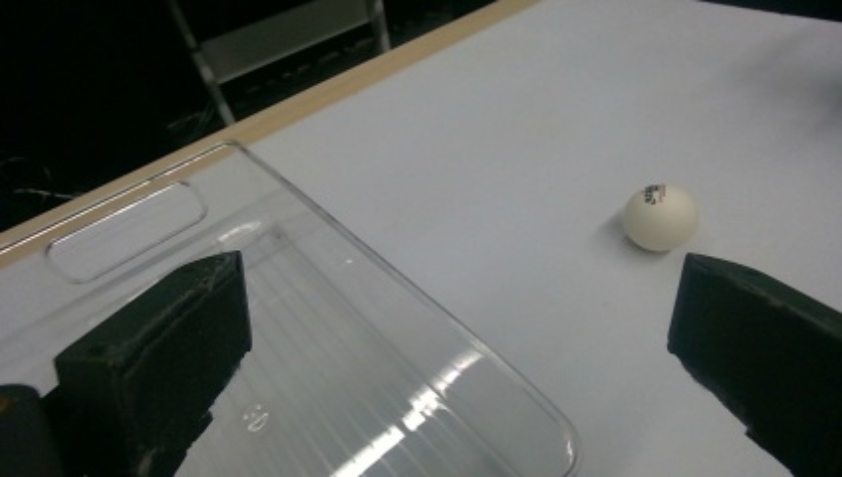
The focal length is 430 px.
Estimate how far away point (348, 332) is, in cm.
25.8
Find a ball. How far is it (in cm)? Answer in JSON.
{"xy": [662, 217], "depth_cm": 24.4}
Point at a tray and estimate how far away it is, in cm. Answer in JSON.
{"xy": [328, 328], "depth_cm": 26.1}
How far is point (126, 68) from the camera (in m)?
1.101
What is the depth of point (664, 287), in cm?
25.4
